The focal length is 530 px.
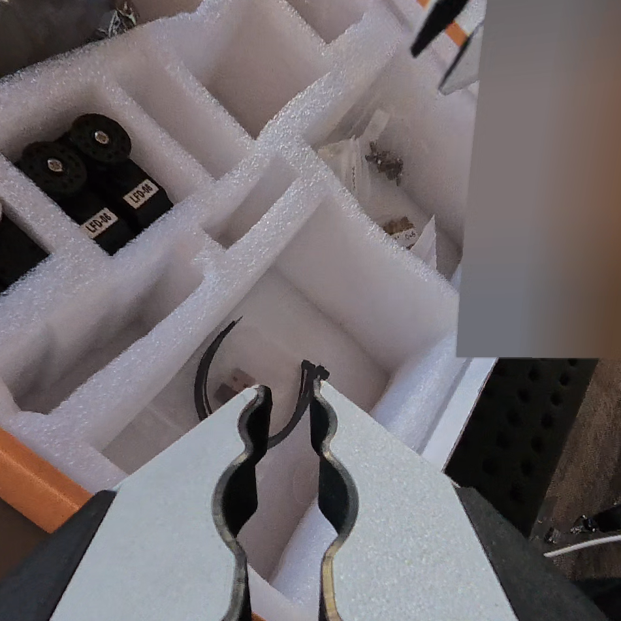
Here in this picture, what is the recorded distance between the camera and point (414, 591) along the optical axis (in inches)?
2.69

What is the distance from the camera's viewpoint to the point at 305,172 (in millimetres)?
253

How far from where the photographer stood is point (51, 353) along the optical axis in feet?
0.595

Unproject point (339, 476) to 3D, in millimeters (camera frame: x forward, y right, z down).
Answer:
(95, 6, 32)

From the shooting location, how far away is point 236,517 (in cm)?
9.6

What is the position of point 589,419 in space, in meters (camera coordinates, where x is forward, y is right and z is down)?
(1.614, 0.861, 0.353)

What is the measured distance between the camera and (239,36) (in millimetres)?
305

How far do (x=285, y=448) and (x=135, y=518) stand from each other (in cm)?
16.7

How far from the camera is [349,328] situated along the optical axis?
297 millimetres

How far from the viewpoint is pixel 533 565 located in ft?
0.242

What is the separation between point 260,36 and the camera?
0.299 m

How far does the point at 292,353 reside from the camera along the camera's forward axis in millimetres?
277

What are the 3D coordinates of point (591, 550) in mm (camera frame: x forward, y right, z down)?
(1377, 789, 676)
